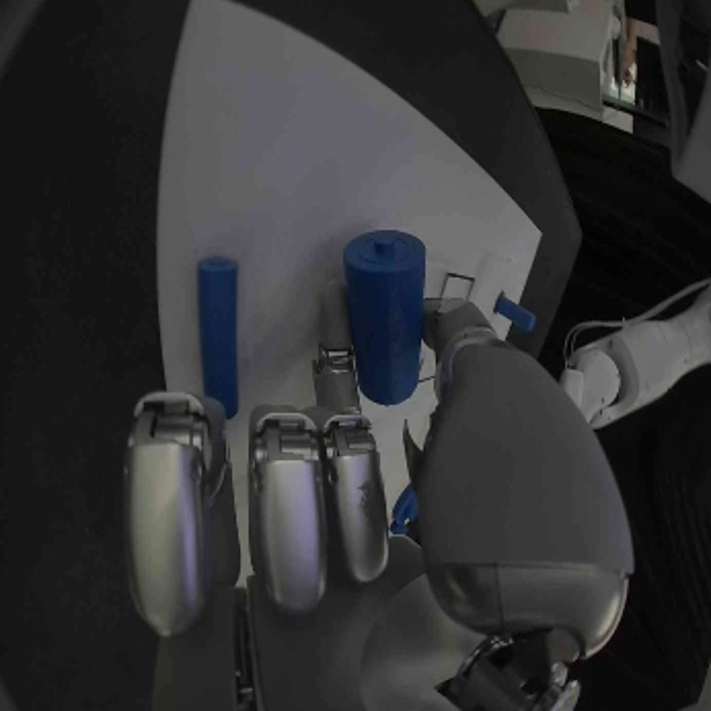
Prompt: I'd like to know which is nearer the camera: the spot at (557, 99) or the thin blue rod @ (214, 331).
Response: The thin blue rod @ (214, 331), it seems.

Prompt: I'd like to know which is nearer the camera: the spot at (338, 274) or the spot at (163, 360).
Response: The spot at (163, 360), it seems.

Prompt: I'd like to know which is nearer the camera: the spot at (463, 243) or the spot at (288, 233).
Response: The spot at (288, 233), it seems.

Prompt: is the spot at (346, 227) further away than 0.3 m from cam
Write 1 for yes and 0 for no.
Response: 0

Prompt: The spot at (352, 214) is how far from the camera?
Response: 0.128 m.

